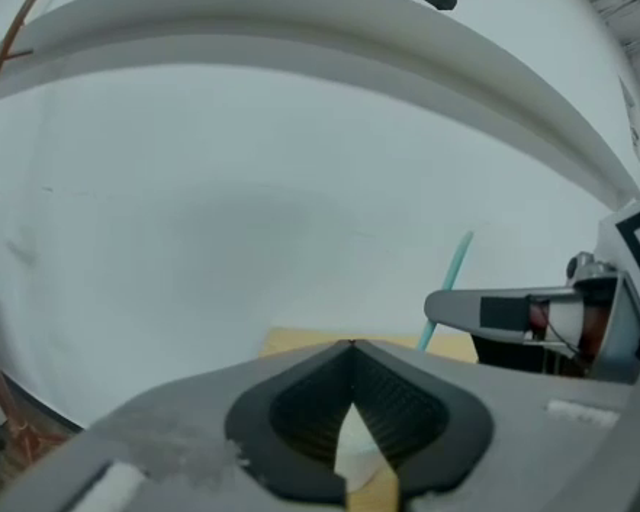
What's the camera's distance to pixel (x=518, y=244) in cm? Answer: 53.1 centimeters.
Which one is farther, camera-wise: pixel (x=314, y=38) or pixel (x=513, y=200)? Answer: Pixel (x=513, y=200).
Can you tell if pixel (x=334, y=298) is more than 80 centimeters away from the camera? Answer: No.
